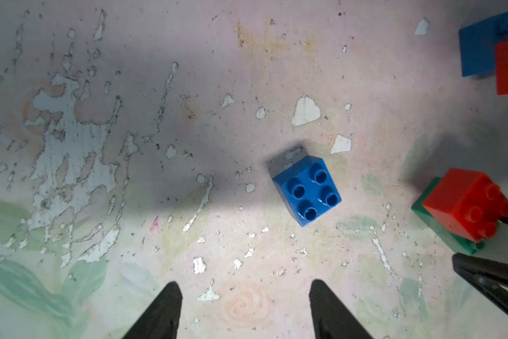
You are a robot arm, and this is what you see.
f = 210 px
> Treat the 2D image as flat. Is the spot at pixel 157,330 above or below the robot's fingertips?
below
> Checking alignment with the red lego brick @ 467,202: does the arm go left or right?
right
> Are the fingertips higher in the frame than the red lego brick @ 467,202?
no
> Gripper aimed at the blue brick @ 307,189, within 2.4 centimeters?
no
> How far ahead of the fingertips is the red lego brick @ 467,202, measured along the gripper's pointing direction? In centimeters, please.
3.8 centimeters
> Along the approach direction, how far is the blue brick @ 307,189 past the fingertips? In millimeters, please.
48 millimeters
